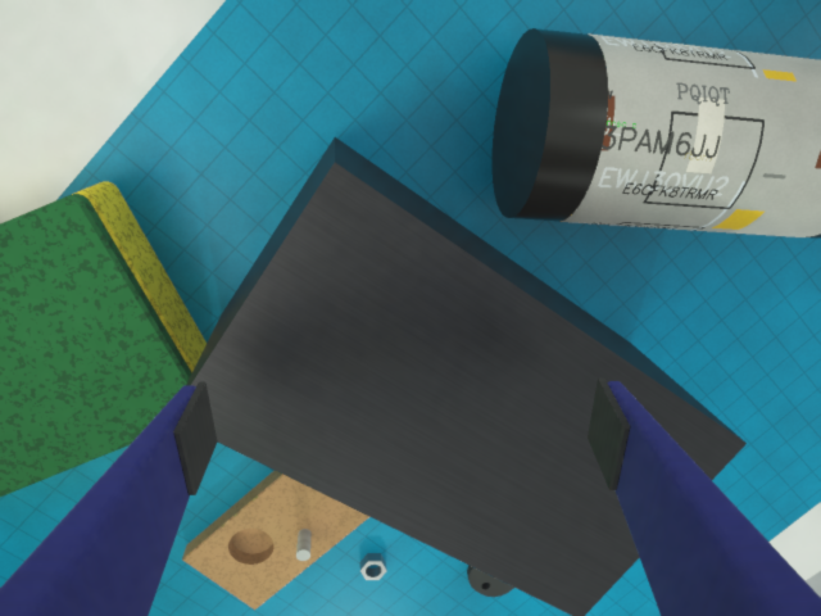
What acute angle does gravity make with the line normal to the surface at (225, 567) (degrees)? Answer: 0°.
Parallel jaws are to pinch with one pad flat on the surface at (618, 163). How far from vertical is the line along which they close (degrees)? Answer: 12°.
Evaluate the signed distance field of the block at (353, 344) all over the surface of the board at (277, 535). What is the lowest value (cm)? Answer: 2.1 centimetres.
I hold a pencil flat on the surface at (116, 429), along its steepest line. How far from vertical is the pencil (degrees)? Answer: 90°.
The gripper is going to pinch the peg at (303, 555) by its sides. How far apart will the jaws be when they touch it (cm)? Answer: 0.5 centimetres.
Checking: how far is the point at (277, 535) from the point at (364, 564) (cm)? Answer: 4.0 centimetres.
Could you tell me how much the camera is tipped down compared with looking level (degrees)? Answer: 69°.
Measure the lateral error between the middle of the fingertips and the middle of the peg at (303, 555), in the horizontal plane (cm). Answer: 10.5 centimetres.
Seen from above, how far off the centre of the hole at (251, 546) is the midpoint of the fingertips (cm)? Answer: 11.6 centimetres.
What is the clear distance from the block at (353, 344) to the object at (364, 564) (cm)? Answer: 5.9 centimetres.
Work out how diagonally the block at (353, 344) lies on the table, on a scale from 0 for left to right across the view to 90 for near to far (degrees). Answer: 35°.
